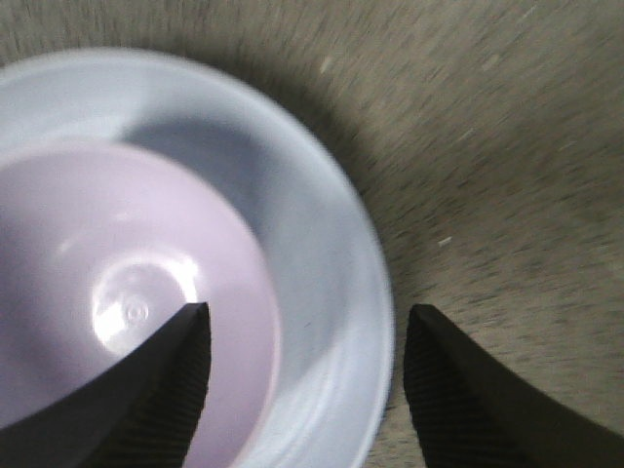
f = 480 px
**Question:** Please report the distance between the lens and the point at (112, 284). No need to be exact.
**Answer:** Somewhere near 21 centimetres.

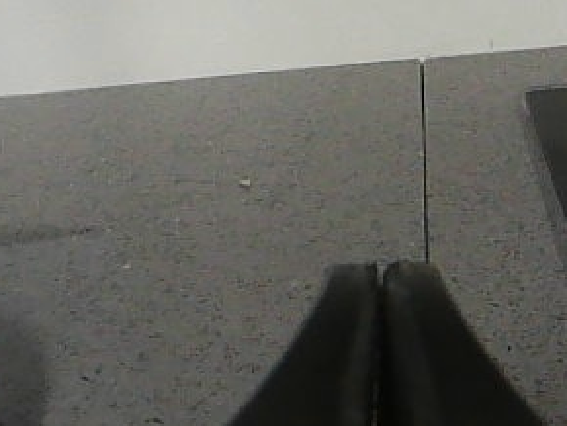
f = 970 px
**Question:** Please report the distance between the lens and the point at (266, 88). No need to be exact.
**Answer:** Somewhere near 63 centimetres.

